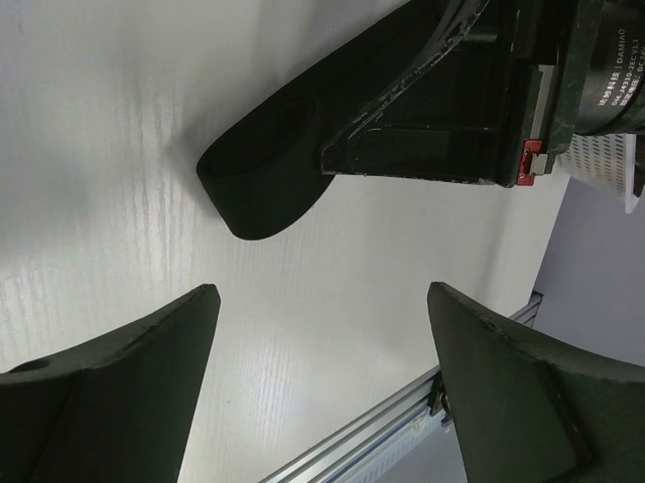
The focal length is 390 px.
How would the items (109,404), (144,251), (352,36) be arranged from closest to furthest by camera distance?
(109,404), (144,251), (352,36)

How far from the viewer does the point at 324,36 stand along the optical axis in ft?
0.685

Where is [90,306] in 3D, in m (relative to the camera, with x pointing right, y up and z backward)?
(-0.104, -0.028, -0.173)

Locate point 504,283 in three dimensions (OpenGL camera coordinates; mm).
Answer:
(281, -61, -600)

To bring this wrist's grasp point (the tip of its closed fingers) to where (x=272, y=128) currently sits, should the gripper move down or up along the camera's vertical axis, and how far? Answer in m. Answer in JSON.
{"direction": "up", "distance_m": 0.074}

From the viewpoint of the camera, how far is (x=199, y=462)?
0.861ft

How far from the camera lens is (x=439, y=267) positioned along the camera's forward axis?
0.423 m

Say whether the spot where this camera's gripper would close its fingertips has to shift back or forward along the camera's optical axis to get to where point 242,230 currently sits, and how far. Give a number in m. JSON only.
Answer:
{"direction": "forward", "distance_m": 0.049}

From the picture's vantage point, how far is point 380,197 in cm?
30.5

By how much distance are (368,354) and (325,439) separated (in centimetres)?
9.3

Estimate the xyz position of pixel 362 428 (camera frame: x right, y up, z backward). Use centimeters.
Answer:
(4.3, -20.0, -42.1)

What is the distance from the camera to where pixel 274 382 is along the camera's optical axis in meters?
0.291

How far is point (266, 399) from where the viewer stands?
29.2 cm

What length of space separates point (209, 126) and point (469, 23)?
12.0 centimetres

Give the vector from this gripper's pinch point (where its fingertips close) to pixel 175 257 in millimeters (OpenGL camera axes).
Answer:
(-73, 11, -48)

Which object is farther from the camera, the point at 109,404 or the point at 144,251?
the point at 144,251

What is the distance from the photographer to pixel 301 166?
0.186m

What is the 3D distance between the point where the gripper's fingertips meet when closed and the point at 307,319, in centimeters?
14.9

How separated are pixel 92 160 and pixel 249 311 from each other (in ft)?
0.422

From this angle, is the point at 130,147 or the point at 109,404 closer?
the point at 109,404

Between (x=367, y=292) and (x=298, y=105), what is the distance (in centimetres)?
18.9

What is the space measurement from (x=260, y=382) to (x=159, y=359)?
0.196 m

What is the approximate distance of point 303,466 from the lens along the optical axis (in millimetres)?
362

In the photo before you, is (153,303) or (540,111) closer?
(540,111)

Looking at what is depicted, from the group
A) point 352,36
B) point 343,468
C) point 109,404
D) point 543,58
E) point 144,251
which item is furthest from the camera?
point 343,468

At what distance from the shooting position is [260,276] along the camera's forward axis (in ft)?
0.801

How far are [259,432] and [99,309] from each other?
175 mm
